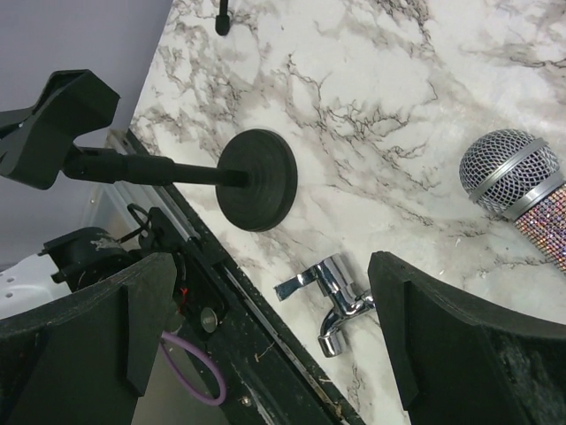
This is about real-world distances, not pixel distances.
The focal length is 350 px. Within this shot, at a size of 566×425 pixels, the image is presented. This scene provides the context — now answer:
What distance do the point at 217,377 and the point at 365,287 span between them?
0.753ft

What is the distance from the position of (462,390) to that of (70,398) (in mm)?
86

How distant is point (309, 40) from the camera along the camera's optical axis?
0.335 metres

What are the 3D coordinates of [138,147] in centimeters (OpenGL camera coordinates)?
(-23.0, 10.5, -54.1)

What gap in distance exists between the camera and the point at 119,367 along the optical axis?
0.324 feet

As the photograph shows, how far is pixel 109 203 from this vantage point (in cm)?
59.8

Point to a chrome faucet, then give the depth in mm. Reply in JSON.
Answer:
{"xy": [340, 302], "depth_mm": 290}

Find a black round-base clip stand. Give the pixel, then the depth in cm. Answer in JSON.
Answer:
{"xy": [257, 177], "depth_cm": 35.6}

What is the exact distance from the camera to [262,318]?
0.382 metres

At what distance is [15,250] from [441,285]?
0.742 metres

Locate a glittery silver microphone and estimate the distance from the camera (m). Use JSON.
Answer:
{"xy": [522, 189], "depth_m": 0.192}

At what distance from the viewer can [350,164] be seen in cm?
30.8

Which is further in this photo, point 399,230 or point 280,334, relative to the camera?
point 280,334

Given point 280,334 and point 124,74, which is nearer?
point 280,334

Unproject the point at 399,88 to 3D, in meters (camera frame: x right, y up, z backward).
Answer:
(0.092, 0.102, -0.280)

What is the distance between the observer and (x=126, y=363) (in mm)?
102

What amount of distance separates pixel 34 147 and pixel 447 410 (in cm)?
23.4

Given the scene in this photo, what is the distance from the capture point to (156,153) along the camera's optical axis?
0.503m

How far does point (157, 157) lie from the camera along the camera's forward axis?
0.925ft

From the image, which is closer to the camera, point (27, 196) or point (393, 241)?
point (393, 241)
